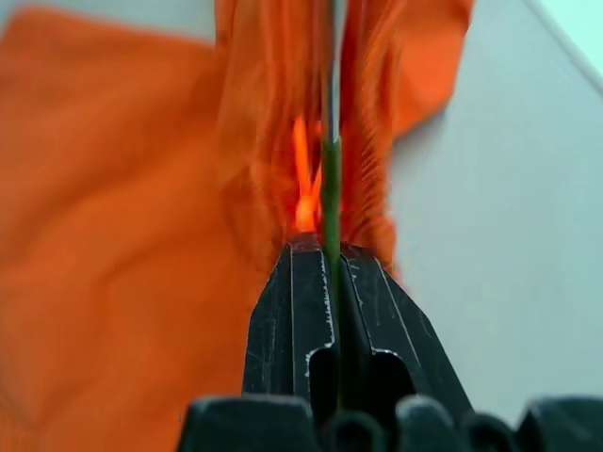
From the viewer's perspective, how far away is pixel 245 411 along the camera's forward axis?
47mm

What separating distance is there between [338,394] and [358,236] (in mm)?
45

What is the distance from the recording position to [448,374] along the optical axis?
5.7 centimetres

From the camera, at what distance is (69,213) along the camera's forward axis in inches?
7.96

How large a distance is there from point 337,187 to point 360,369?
4.8 cm

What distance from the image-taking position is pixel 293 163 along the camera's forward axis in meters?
0.109

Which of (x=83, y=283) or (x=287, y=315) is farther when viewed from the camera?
(x=83, y=283)

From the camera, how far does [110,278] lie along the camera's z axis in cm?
19.3

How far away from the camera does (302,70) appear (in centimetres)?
10.8

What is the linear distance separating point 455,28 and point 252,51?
0.582ft

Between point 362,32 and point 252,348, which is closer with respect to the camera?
point 252,348

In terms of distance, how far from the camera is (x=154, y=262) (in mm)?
199

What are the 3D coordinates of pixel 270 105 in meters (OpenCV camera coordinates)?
(-0.008, -0.036, 0.112)

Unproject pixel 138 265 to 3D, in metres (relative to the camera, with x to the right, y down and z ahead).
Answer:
(-0.084, 0.021, 0.197)

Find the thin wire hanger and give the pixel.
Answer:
(330,180)

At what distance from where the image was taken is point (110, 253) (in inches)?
7.72

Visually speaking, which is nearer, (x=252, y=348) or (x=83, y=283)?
(x=252, y=348)

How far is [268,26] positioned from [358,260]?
82 mm
